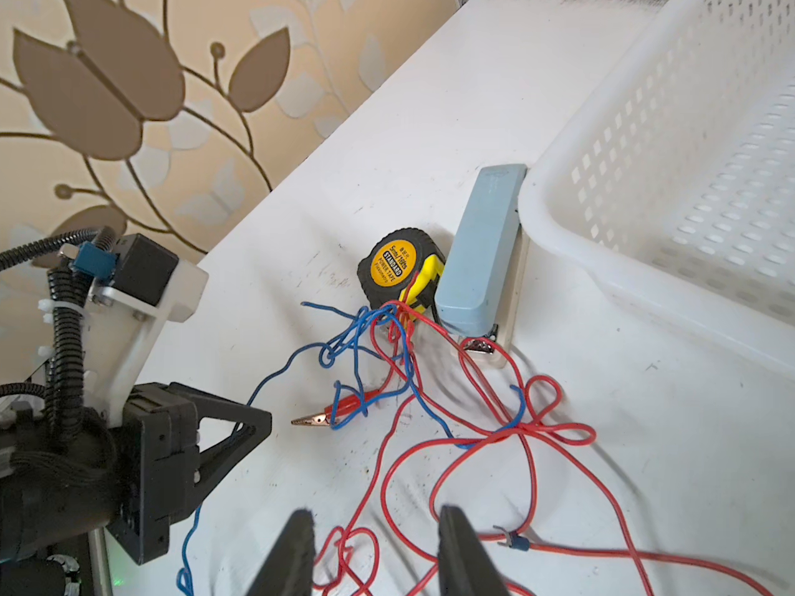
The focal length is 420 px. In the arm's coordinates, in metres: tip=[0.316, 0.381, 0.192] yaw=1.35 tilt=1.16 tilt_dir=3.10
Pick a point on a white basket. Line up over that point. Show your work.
White basket: pixel (744, 185)
Going straight down, the gripper lands at: (504, 591)
Error right in the image ≈ 0.201 m
Error up in the image ≈ 0.202 m
Image right, in the arm's axes = (cos(yaw), sin(yaw)) = (cos(1.35), sin(1.35)) = (0.219, 0.976)
Image up, in the arm's axes = (-sin(yaw), cos(yaw)) = (-0.976, 0.219)
Move = error right * image right + error up * image up = 0.201 * (0.219, 0.976) + 0.202 * (-0.976, 0.219) = (-0.153, 0.240) m
Goal = tip + move = (0.316, 0.381) + (-0.153, 0.240) = (0.163, 0.621) m
Distance to move = sqrt((-0.153)^2 + 0.240^2) = 0.285 m
Lined up before the move (within 0.02 m)? 0.285 >= 0.02, so no
